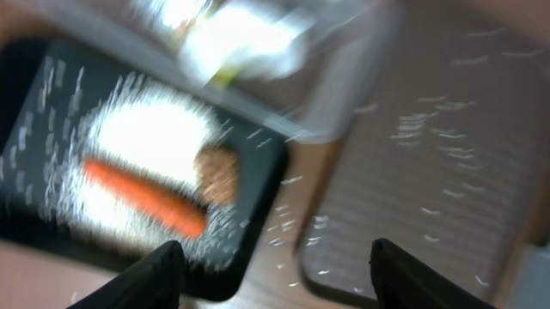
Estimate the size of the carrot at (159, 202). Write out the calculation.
Real span ≈ 14.0 cm
Opposite edges: (85, 158), (204, 229)
Span in the image = √((204 - 85)² + (229 - 158)²) = 139 px
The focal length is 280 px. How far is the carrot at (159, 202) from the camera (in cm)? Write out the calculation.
Depth = focal length · real span / span in the image = 280 · 14.0 / 139 = 28.2 cm
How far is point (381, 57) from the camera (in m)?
0.334
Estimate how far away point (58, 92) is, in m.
0.272
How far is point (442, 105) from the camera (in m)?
0.355
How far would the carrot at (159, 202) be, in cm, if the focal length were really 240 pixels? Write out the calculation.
Depth = focal length · real span / span in the image = 240 · 14.0 / 139 = 24.2 cm
